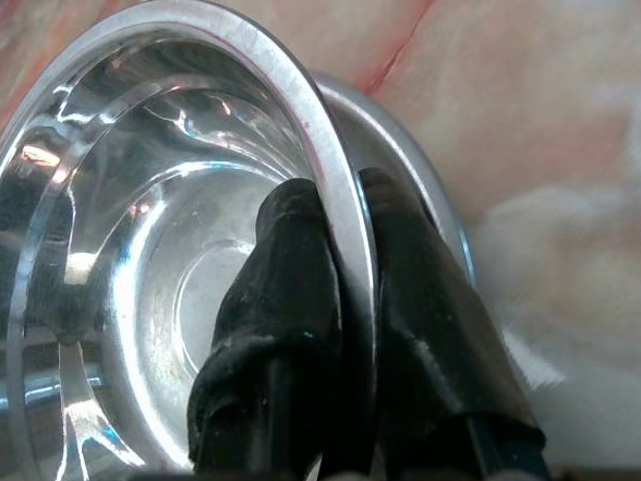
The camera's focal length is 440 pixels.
(1) How far back from the lens is the point at (111, 206) (cm)? No need to be exact. Use a full sentence.
Solution: The point at (111, 206) is at a depth of 15 centimetres.
(2) How far is the point at (91, 443) from me, looking through this camera (cm)? No need to be exact. Use a full sentence.
Solution: Looking through the camera, the point at (91, 443) is about 15 centimetres away.
(3) For this image, determine the depth of the point at (98, 5). Report lengths in cm. No need to be exact. Use a full sentence.
Solution: In camera coordinates, the point at (98, 5) has a depth of 33 centimetres.
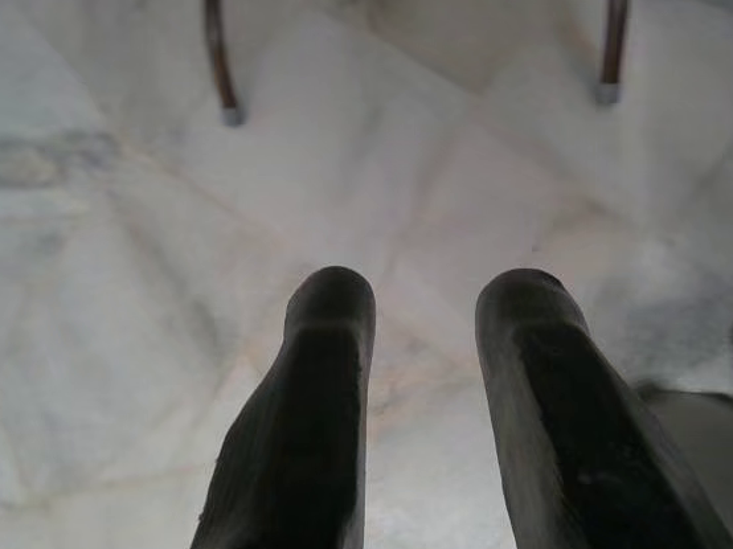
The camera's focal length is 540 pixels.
(4) How far back from the lens is the point at (442, 406) (cm)? No need to be exact. Use a full sentence.
Solution: The point at (442, 406) is at a depth of 62 centimetres.
(5) How far is the point at (712, 238) from me, looking through this camera (cm)? No need to be exact. Use a full sentence.
Solution: Looking through the camera, the point at (712, 238) is about 56 centimetres away.
(6) For this image, determine the depth of the point at (728, 151). Report lengths in cm. No need to be exact. Use a full sentence.
Solution: In camera coordinates, the point at (728, 151) has a depth of 56 centimetres.
